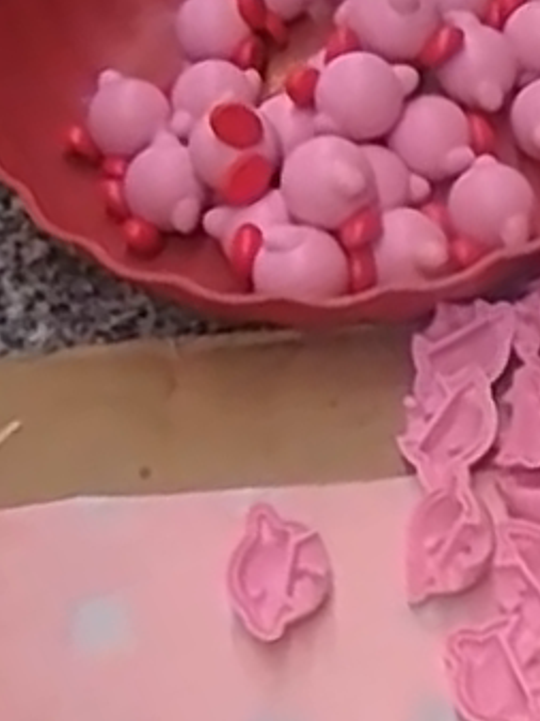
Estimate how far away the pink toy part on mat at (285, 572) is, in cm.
36.9
